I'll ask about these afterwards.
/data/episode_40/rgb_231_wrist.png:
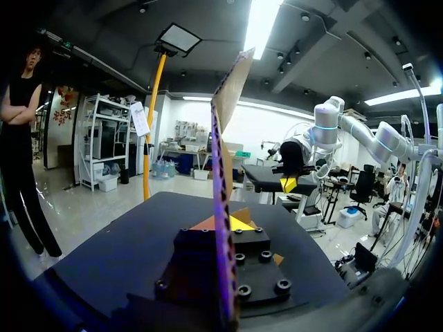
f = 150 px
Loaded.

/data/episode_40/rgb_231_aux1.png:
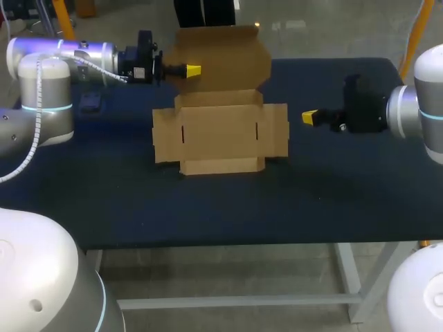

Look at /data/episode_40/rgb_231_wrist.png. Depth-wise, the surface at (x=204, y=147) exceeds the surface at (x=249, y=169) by 279 centimeters.
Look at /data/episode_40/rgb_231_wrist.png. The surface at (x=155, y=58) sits 301 centimeters from the camera.
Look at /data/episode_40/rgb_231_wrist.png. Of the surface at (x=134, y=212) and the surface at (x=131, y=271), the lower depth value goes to the surface at (x=131, y=271).
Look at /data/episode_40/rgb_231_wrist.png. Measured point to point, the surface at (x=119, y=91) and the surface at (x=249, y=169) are 488 centimeters apart.
